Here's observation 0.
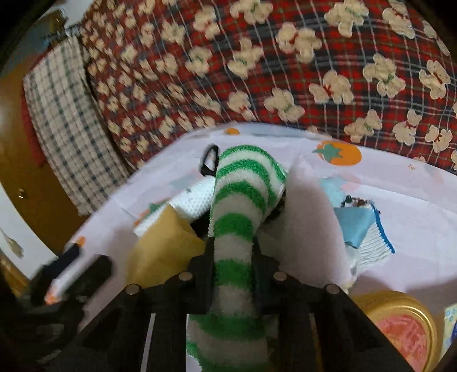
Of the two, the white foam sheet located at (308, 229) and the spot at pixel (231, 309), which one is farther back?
the white foam sheet located at (308, 229)

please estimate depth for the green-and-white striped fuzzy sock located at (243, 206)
0.115 m

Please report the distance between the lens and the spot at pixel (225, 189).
0.127 m

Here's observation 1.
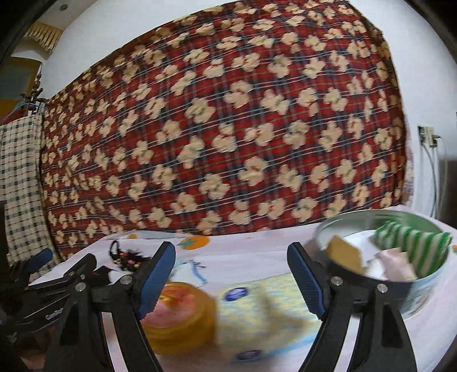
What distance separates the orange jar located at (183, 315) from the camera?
0.151 m

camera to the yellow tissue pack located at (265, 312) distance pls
0.141 m

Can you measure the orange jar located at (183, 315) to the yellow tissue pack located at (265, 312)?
0.086 m

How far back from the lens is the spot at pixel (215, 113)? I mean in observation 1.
0.416 m

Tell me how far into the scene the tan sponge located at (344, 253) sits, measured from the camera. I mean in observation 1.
0.205 m

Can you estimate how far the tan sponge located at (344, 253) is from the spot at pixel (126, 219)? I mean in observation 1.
0.622 m

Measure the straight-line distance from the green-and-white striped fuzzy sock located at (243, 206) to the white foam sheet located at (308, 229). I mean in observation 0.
0.045 m

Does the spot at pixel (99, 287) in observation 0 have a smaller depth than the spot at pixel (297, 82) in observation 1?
yes

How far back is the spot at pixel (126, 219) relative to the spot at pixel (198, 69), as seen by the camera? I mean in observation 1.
0.137 m

